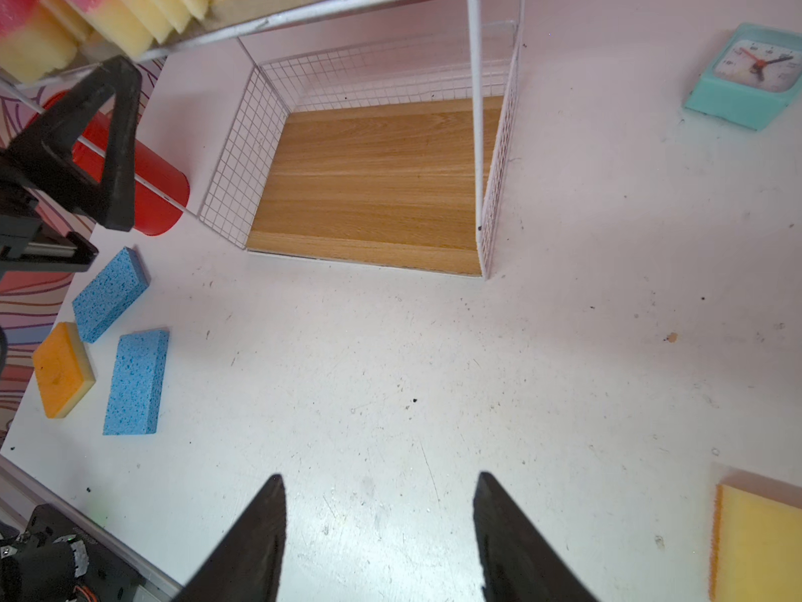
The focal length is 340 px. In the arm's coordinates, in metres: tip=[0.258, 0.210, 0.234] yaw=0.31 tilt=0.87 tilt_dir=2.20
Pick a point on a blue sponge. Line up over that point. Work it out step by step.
Blue sponge: pixel (131, 410)
Spot straight below the gripper: (461, 448)
Error right in the picture: about -0.391 m
Error up in the picture: about 0.037 m
Picture right, in the arm's axes = (cos(yaw), sin(yaw)) = (cos(0.31), sin(0.31)) = (0.952, 0.305)
Picture up, in the arm's axes = (-sin(yaw), cos(yaw)) = (-0.305, 0.952)
Move = error right * picture right + error up * picture up = -0.391 * (0.952, 0.305) + 0.037 * (-0.305, 0.952) = (-0.384, -0.084) m
Target = tip + move = (0.258, 0.210) + (-0.384, -0.084) = (-0.126, 0.126) m
Distance to move = sqrt((-0.384)^2 + (-0.084)^2) = 0.393 m
Lined up already (within 0.02 m)? 0.393 >= 0.02, so no
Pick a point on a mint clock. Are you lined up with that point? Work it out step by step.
Mint clock: pixel (756, 78)
Spot straight below the gripper: (461, 448)
Error right in the picture: about 0.252 m
Error up in the picture: about 0.254 m
Picture right, in the arm's axes = (cos(yaw), sin(yaw)) = (cos(0.31), sin(0.31)) = (0.952, 0.305)
Picture up, in the arm's axes = (-sin(yaw), cos(yaw)) = (-0.305, 0.952)
Move = error right * picture right + error up * picture up = 0.252 * (0.952, 0.305) + 0.254 * (-0.305, 0.952) = (0.162, 0.319) m
Target = tip + move = (0.258, 0.210) + (0.162, 0.319) = (0.420, 0.529) m
Distance to move = sqrt(0.162^2 + 0.319^2) = 0.358 m
Lined up (within 0.02 m)? 0.358 >= 0.02, so no
